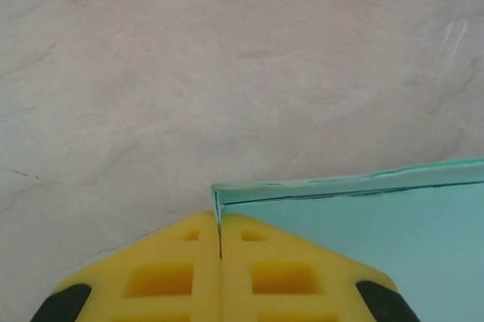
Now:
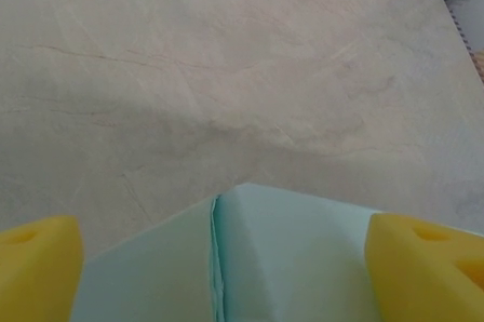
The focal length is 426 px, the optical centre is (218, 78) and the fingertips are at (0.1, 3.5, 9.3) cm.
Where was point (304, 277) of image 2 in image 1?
out of view
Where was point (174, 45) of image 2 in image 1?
[211, 181]
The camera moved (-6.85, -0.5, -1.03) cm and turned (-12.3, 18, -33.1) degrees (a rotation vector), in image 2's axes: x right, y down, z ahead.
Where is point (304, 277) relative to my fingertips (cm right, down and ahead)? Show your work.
In image 1: out of view, so can't triangulate
Depth ≈ 8.8 cm
Right of the camera = (x − centre x) × depth / focal length = (304 − 218) × 8.8 / 426 = 1.8 cm
Down from the camera = (y − centre y) × depth / focal length = (277 − 78) × 8.8 / 426 = 4.1 cm
Offset = (right, down, depth) − fingertips = (1.8, 4.1, 8.8) − (0.1, 3.5, 9.3) = (1.7, 0.6, -0.5) cm
Between the fingers? yes
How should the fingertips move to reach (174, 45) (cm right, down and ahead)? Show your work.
In image 1: (211, 181)
Lens distortion: small
Without the rotation = (211, 181) rotated by (12.3, -18, 33.1) degrees = (48, 35)
Shift in x = 48 − 174 = -126 px
Pixels from centre = 48 − 218 = -170 px
Depth = (focal length × move right − pixels from centre × move ahead) / shift = (426 × (-6.85) − (-170) × (-1.03)) / (-126) = (-2918.1 − 175.1) / (-126) = -3093.2 / (-126) = 24.5 cm
Right of the camera = (x − centre x) × depth / focal length = (174 − 218) × 24.5 / 426 = -2.5 cm
Down from the camera = (y − centre y) × depth / focal length = (45 − 78) × 24.5 / 426 = -1.9 cm
Offset = (right, down, depth) − fingertips = (-2.5, -1.9, 24.5) − (0.1, 3.5, 9.3) = (-2.6, -5.4, 15.2) cm
Between the fingers? no
